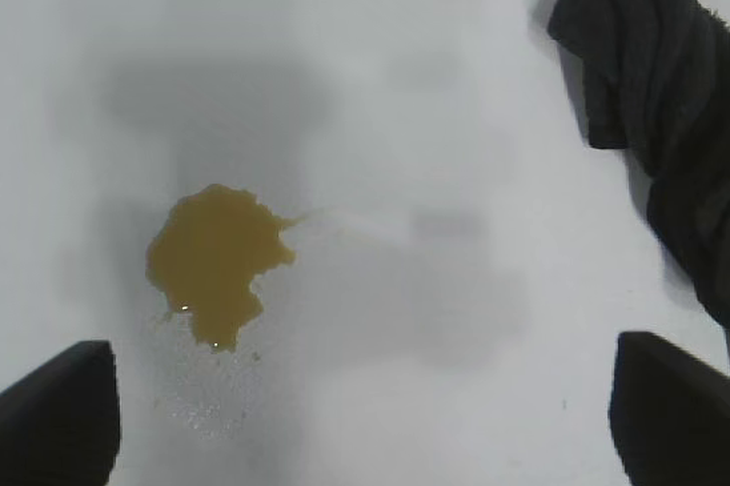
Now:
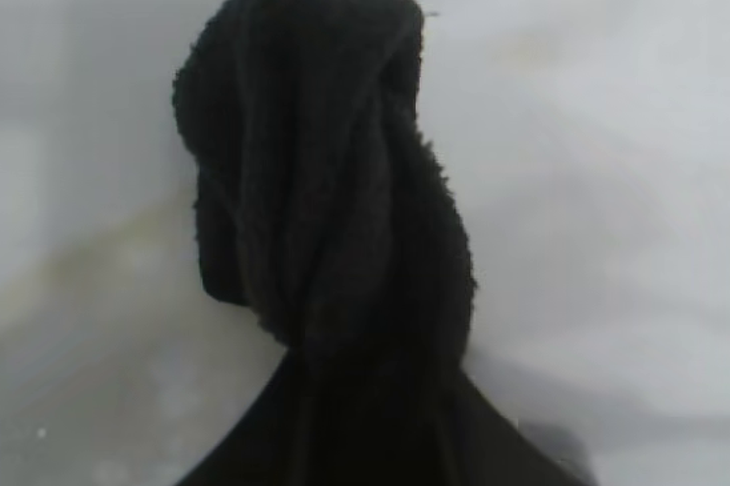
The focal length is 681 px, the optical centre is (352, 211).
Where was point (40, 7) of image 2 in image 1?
[185, 50]
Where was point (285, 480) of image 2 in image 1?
on the gripper
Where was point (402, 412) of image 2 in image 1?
on the gripper
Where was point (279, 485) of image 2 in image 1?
on the gripper
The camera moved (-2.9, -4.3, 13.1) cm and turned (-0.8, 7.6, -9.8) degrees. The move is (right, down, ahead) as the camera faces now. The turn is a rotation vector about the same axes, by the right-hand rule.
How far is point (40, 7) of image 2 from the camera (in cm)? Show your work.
Match in image 1: (185, 50)
Lens distortion: small
With the camera's turn undone = (185, 50) rotated by (0.8, -7.6, 9.8) degrees = (118, -2)
Parallax in x = 118 − 40 = 78 px
Pixels from centre = 118 − 352 = -234 px
Depth = (focal length × move right − pixels from centre × move ahead) ÷ parallax = (681 × (-2.9) − (-234) × 13.1) ÷ 78 = (-1974.9 − (-3065.4)) ÷ 78 = 1090.5 ÷ 78 = 14.0 cm
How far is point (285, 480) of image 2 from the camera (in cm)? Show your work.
Match in image 1: it moves with the camera, so can't triangulate
Estimated depth ≈ 7.5 cm
